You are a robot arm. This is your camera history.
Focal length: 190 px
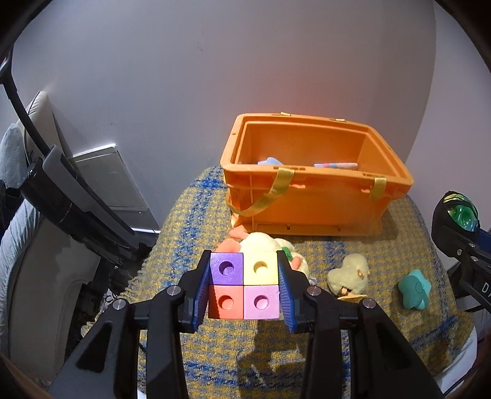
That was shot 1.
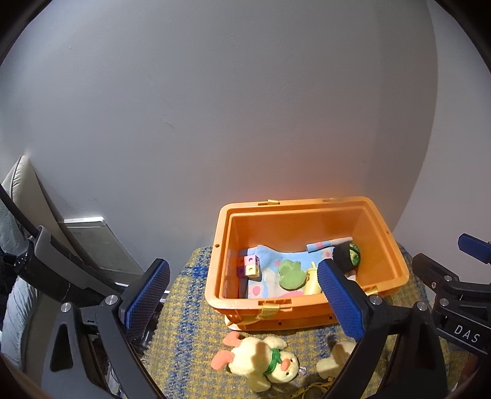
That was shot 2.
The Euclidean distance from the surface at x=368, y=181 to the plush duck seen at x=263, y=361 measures 379 mm.
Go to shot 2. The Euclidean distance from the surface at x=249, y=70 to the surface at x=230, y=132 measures 113 mm.
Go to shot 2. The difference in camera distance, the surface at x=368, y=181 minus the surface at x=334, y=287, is 242 mm.
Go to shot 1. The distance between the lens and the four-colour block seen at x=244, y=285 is 95 mm.
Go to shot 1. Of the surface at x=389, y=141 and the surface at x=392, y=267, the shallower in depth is the surface at x=392, y=267.
